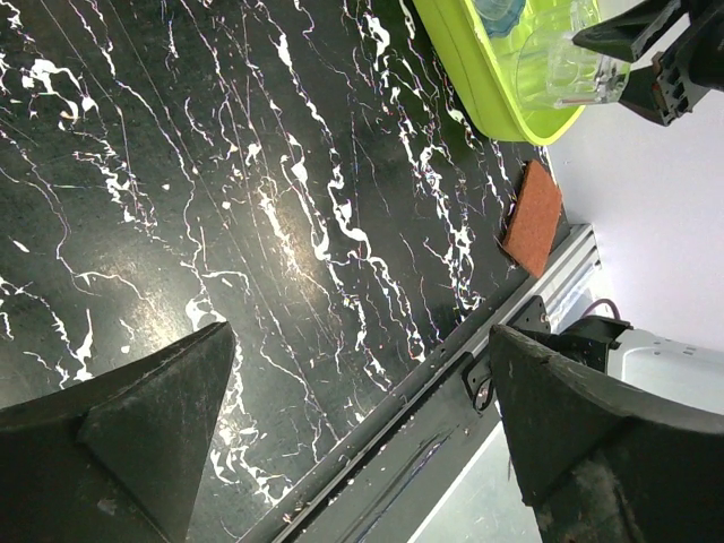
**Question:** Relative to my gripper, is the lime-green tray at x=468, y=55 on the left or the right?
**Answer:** right

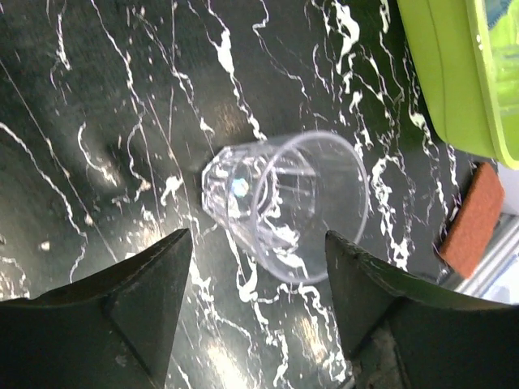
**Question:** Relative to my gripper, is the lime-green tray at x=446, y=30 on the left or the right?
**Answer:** right

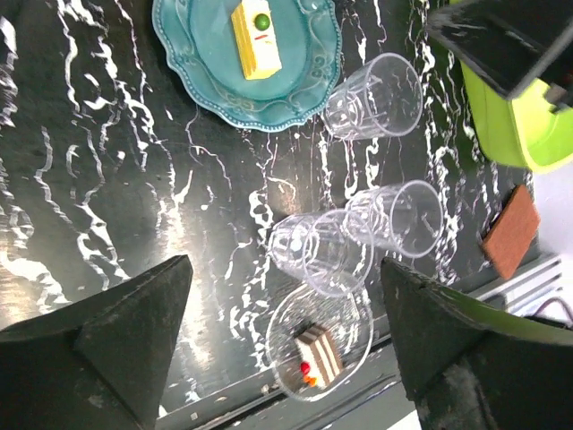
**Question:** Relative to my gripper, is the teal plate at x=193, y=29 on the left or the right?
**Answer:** left

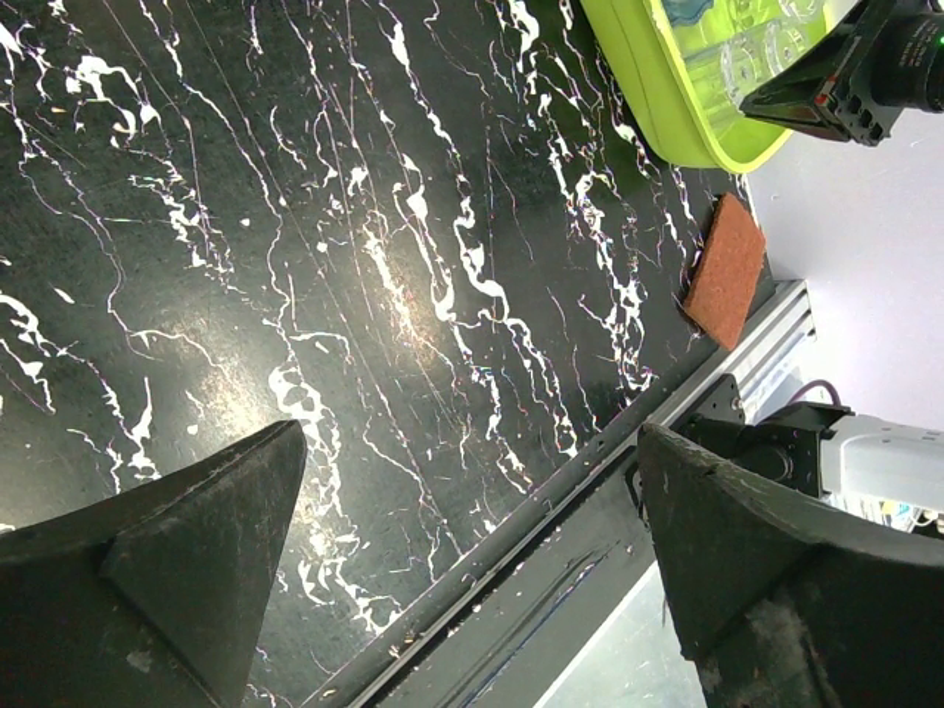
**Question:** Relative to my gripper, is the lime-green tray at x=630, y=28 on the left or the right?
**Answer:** right

